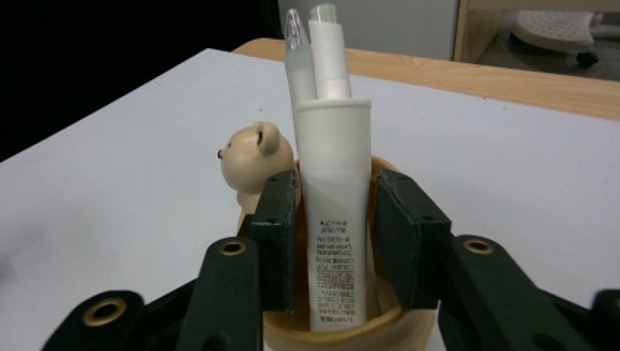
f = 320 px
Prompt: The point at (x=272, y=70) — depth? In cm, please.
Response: 39.1 centimetres

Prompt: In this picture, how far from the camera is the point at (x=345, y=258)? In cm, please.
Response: 9.1 centimetres

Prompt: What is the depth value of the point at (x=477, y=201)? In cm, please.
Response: 19.6 centimetres

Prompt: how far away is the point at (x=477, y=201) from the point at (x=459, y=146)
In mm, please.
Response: 53 millimetres

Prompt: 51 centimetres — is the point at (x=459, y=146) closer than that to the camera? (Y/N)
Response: Y

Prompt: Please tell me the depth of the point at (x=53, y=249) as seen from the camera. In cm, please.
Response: 23.9 centimetres

